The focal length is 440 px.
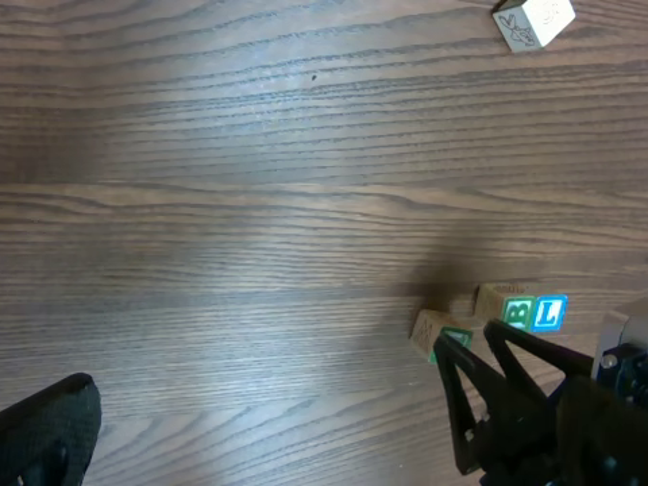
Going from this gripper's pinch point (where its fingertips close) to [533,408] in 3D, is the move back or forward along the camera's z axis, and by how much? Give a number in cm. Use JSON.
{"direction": "forward", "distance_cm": 12.5}

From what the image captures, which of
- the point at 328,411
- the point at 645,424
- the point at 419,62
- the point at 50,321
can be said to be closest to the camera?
the point at 645,424

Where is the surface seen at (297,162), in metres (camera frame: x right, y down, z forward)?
(-0.017, -0.051, 0.278)

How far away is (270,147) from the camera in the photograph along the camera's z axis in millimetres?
270

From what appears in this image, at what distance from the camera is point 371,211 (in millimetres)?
304

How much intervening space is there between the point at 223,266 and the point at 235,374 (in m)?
0.082

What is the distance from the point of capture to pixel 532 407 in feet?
0.725

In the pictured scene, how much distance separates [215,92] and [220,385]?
0.640 ft

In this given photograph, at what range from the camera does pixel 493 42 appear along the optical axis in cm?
29.5

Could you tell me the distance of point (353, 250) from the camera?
0.309m

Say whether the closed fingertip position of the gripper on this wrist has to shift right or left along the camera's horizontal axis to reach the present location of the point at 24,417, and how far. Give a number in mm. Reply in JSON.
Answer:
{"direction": "left", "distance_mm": 48}

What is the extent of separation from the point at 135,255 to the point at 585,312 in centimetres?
38.0

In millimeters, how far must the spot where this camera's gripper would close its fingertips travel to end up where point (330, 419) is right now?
271

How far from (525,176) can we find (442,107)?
0.092m

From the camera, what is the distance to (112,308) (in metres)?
0.269

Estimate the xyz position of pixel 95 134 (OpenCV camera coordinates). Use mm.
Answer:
(-126, -60, 239)

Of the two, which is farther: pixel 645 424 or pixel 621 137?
pixel 621 137

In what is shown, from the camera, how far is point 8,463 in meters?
0.067

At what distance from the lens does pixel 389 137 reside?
0.292 meters

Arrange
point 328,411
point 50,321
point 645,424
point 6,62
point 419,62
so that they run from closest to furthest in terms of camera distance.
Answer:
point 645,424 → point 6,62 → point 50,321 → point 419,62 → point 328,411

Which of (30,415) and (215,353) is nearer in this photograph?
(30,415)

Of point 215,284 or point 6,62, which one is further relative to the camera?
point 215,284

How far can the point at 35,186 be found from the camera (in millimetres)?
238

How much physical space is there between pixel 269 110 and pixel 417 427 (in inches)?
11.30

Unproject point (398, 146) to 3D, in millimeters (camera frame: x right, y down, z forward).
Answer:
(50, -65, 296)

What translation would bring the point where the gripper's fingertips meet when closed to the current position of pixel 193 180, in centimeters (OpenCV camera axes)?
(-7.7, -7.2, 16.7)

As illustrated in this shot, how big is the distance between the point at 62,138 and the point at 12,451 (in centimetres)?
21.1
